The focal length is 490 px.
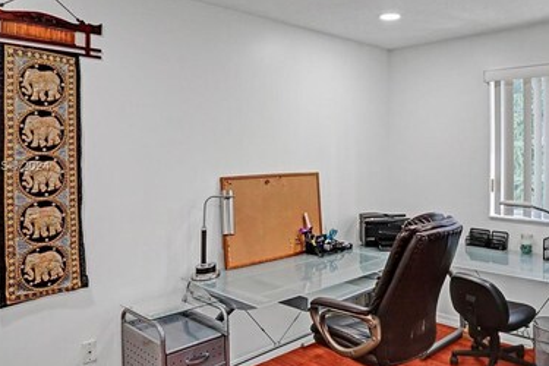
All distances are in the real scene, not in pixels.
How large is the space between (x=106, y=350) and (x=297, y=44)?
235 centimetres

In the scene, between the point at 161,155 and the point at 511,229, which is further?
the point at 511,229

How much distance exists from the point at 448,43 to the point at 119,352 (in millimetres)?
3223

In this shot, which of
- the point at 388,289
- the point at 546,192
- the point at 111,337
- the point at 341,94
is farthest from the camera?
the point at 341,94

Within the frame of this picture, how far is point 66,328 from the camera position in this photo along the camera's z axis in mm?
2629

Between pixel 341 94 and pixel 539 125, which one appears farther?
pixel 341 94

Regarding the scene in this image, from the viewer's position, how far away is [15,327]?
2482 millimetres

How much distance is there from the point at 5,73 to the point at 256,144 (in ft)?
4.95

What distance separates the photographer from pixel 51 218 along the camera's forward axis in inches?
99.7

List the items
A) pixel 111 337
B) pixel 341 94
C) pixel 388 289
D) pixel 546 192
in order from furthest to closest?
pixel 341 94
pixel 546 192
pixel 111 337
pixel 388 289

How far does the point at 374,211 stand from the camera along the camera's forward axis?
4.24 metres

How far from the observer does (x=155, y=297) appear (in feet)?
9.61

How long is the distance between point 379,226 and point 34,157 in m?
2.36

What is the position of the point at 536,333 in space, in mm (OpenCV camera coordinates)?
(1707, 978, 3030)

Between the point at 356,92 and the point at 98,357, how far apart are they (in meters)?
2.68

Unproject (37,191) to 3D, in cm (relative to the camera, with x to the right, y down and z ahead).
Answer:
(-112, 3, 249)

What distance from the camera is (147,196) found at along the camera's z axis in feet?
9.37

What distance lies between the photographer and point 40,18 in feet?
8.07

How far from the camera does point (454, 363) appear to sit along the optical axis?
10.7ft

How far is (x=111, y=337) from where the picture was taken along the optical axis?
2.78 meters

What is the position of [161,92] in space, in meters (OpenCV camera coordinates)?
(-0.64, -0.52, 2.89)

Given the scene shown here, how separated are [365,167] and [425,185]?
54cm

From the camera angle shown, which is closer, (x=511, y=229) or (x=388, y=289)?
(x=388, y=289)
